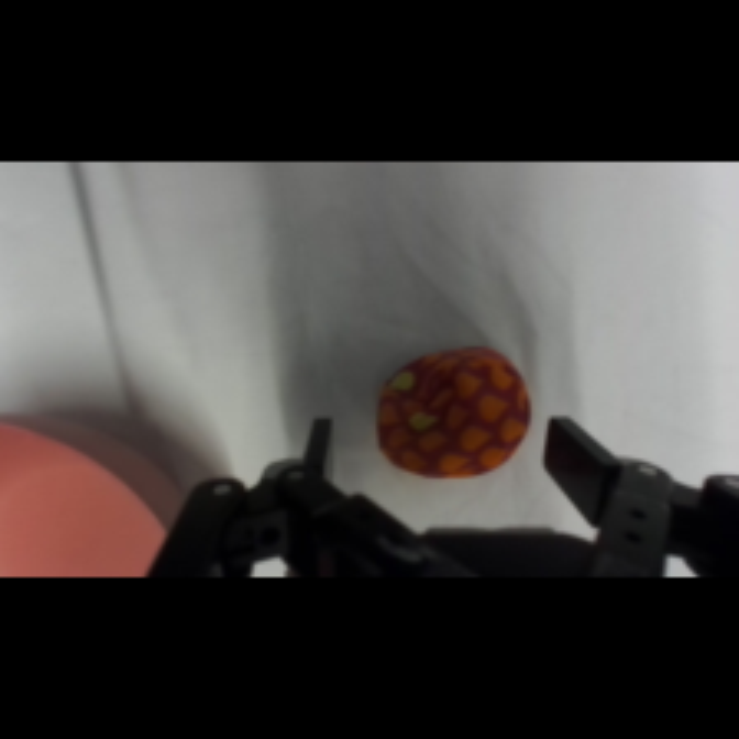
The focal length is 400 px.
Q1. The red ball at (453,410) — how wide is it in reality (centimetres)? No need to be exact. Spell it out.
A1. Six centimetres.

